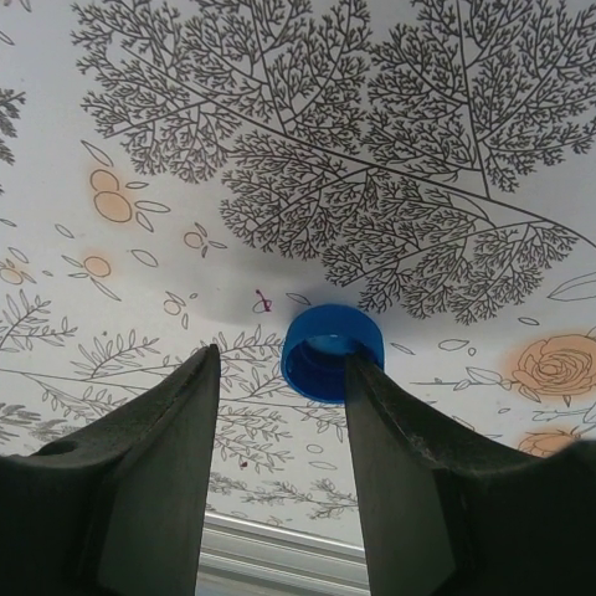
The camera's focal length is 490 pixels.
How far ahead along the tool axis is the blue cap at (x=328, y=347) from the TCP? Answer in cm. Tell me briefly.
Still 0.6 centimetres.
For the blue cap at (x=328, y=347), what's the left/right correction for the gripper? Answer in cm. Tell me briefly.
Approximately 1.5 centimetres to the right.
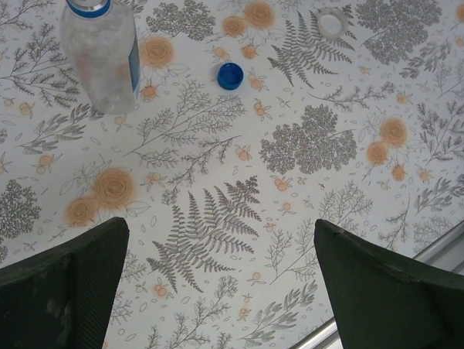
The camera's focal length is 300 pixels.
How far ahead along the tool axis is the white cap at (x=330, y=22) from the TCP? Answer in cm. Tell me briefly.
Still 35.9 centimetres.
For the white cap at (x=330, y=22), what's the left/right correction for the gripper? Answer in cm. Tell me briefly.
Approximately 15.0 centimetres to the right.
